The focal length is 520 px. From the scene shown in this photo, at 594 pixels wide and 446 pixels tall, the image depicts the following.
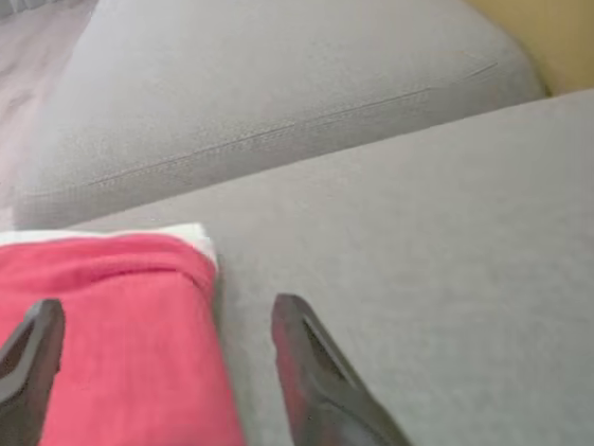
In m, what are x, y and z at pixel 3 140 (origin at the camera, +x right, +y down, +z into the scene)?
(-0.951, -0.284, 1.579)

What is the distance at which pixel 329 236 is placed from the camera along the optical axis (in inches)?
11.92

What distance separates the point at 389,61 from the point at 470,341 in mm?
372

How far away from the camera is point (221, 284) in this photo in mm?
282

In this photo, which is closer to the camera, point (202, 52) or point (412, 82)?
point (412, 82)

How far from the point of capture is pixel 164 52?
66.6cm

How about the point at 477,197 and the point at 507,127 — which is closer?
the point at 477,197

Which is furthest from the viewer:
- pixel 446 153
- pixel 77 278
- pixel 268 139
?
pixel 268 139

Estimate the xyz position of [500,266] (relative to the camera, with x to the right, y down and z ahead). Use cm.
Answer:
(9.0, 2.1, 26.7)

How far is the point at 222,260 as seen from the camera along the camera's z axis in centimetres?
30.0

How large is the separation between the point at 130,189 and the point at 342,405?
0.476 m

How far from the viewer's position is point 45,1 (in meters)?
3.268

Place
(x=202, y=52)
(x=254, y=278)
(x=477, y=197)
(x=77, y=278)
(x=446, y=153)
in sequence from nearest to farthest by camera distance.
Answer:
(x=77, y=278)
(x=254, y=278)
(x=477, y=197)
(x=446, y=153)
(x=202, y=52)

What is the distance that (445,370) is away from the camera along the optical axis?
0.223 meters

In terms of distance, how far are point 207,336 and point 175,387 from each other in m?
0.030

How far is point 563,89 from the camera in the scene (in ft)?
1.873

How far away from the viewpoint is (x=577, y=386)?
213 millimetres

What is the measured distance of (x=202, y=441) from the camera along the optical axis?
179 millimetres

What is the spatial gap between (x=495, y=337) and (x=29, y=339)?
19.6 cm

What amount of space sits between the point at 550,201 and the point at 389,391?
143 mm

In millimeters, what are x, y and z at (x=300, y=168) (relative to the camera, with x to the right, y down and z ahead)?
(1, -37, 379)

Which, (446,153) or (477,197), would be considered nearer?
(477,197)

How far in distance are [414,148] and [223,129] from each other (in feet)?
0.705
